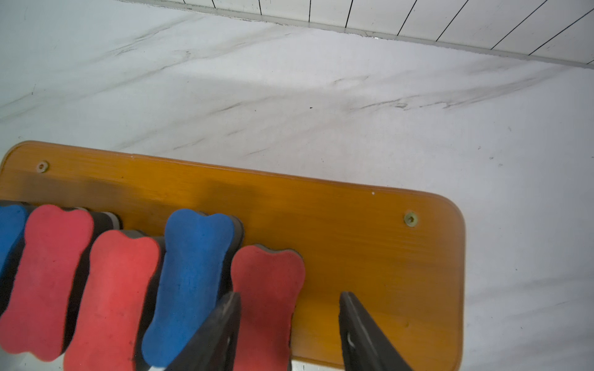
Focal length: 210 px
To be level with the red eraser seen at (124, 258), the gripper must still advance 1.9 centimeters.
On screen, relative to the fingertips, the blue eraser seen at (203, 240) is higher.
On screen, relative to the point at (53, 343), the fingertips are higher.
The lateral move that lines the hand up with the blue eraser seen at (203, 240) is 4.5 centimeters left.
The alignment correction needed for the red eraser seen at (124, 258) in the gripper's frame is 8.7 centimeters left and 0.7 centimeters up.
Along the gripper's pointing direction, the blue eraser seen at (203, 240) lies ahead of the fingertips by 2.2 centimeters.
